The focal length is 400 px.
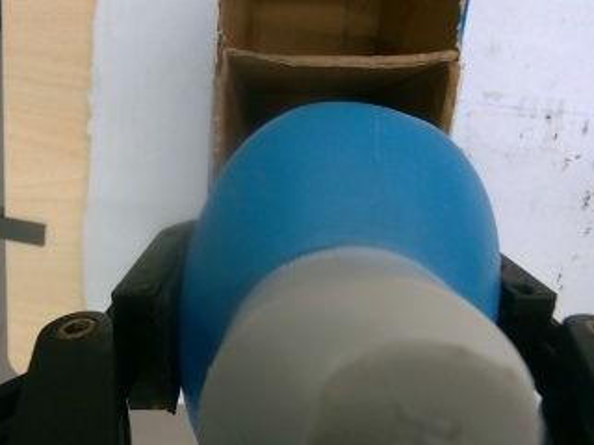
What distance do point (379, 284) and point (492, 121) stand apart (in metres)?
0.326

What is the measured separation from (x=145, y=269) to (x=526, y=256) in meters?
0.357

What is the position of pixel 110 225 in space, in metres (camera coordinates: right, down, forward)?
(-0.166, 0.003, 0.348)

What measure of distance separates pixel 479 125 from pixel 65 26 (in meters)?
0.351

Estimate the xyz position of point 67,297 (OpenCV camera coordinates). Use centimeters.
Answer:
(-21.7, 7.1, 36.7)

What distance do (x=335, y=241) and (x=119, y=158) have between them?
12.23 inches

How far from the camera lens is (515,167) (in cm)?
34.4

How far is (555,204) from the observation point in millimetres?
351

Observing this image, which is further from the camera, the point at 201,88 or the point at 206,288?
the point at 201,88

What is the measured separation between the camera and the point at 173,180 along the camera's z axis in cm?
33.9

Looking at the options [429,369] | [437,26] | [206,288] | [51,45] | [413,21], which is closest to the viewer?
[429,369]

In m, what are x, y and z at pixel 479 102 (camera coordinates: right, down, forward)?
(0.147, -0.097, 0.334)

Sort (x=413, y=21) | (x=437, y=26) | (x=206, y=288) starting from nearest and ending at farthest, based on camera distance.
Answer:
(x=206, y=288)
(x=437, y=26)
(x=413, y=21)

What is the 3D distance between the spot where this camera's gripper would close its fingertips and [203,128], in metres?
0.248

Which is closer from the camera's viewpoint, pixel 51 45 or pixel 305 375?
pixel 305 375

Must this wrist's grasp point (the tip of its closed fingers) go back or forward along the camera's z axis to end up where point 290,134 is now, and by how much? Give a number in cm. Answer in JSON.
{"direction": "back", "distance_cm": 2.9}

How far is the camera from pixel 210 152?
33.6 cm

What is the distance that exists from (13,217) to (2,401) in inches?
13.94

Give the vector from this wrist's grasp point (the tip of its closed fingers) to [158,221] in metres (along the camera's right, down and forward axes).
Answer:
(-0.124, -0.008, 0.232)

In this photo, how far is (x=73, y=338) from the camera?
70mm

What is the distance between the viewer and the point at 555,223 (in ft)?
1.163

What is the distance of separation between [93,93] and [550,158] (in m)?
0.384

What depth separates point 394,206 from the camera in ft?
0.260

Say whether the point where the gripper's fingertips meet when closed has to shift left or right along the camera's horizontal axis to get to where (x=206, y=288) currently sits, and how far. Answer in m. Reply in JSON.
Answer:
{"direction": "left", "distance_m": 0.021}

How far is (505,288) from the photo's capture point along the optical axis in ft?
0.289

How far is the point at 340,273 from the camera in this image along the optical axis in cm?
6.4

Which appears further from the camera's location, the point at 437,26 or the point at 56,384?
the point at 437,26
